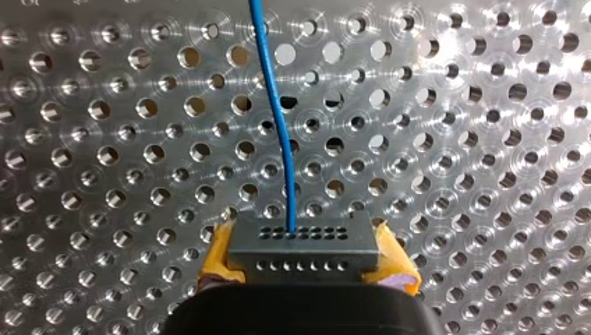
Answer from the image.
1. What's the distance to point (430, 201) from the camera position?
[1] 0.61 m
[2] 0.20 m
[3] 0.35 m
[2] 0.20 m
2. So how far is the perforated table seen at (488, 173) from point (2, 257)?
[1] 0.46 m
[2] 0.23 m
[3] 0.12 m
[2] 0.23 m
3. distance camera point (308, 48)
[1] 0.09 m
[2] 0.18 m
[2] 0.18 m
